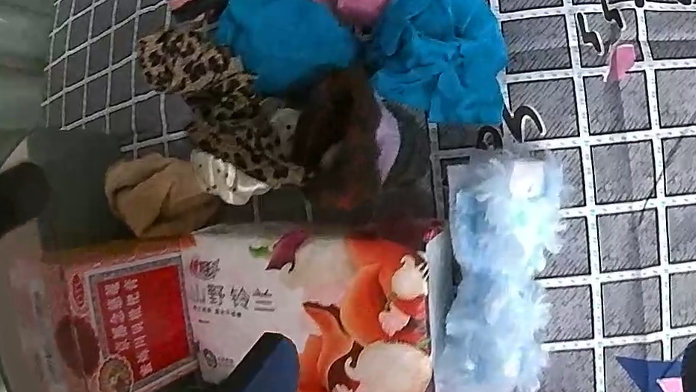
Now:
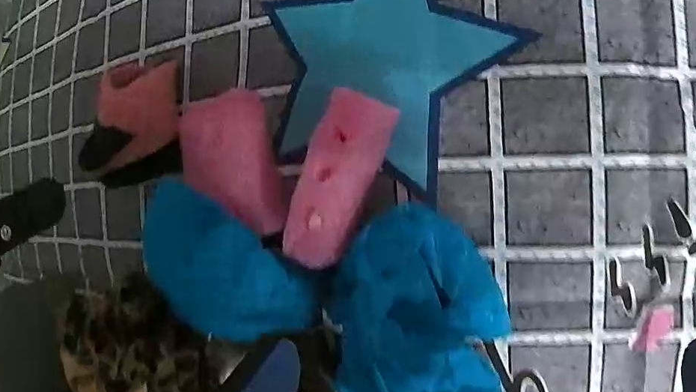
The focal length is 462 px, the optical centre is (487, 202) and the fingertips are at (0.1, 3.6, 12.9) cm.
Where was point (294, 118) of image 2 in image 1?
out of view
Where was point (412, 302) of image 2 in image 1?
[433, 34]
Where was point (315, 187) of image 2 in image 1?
out of view
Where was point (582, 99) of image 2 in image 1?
out of view
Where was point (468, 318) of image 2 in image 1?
[475, 43]
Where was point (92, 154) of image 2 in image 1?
out of view
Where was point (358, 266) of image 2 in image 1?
[393, 11]
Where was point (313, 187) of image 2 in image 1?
out of view
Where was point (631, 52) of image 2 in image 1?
out of view
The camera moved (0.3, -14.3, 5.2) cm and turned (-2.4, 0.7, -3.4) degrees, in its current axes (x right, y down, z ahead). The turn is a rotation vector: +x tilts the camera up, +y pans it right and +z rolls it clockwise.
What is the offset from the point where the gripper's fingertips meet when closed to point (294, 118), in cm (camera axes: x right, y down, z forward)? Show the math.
Same point in image 1: out of view, so can't triangulate
Depth by eye ≈ 20.7 cm
Right of the camera ≈ -9.4 cm
Down from the camera ≈ -4.1 cm
From the fingertips = (right, down, depth) − fingertips = (-9.4, -4.1, 20.7) − (0.1, 3.6, 12.9) = (-9.5, -7.7, 7.8) cm
Would closing now pinch that exact spot? no
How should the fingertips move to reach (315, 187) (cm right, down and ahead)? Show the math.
Same point in image 1: out of view, so can't triangulate
Depth by eye ≈ 16.6 cm
Right of the camera ≈ -6.5 cm
Down from the camera ≈ -0.6 cm
From the fingertips = (right, down, depth) − fingertips = (-6.5, -0.6, 16.6) − (0.1, 3.6, 12.9) = (-6.6, -4.2, 3.7) cm
Would closing now pinch that exact spot? no
